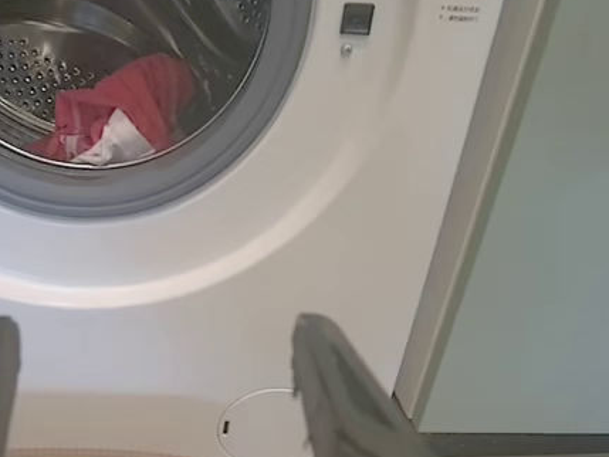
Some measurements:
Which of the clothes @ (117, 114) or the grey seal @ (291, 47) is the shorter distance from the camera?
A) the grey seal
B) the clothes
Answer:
A)
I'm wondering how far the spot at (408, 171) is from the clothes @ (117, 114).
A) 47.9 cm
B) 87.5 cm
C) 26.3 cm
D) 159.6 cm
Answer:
C)
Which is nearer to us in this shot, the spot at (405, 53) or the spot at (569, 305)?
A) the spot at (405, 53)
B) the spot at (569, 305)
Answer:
A)
